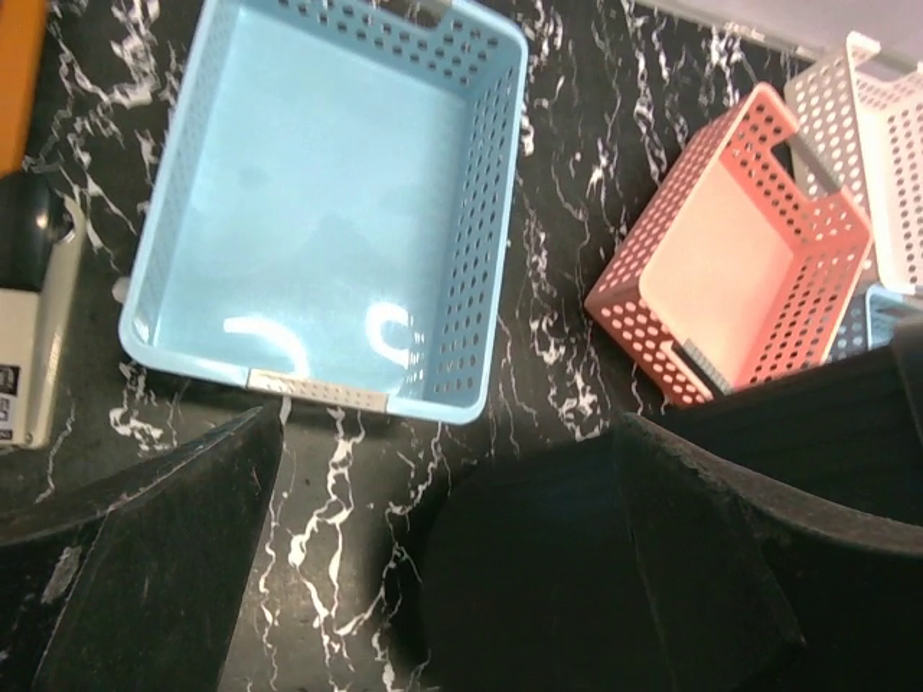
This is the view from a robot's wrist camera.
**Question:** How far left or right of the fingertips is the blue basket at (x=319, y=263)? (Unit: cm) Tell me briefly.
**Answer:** Looks like 9.5 cm left.

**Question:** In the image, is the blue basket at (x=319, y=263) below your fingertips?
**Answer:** No.

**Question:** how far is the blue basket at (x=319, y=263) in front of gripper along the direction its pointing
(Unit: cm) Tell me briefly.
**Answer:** 22.9 cm forward.

